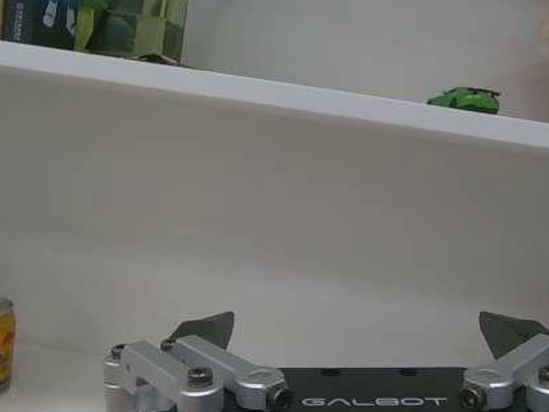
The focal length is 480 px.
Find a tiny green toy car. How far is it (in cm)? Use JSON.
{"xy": [466, 99], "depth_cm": 36.9}
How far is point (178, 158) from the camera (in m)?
0.553
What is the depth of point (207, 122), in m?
0.549
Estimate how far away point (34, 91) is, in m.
0.548
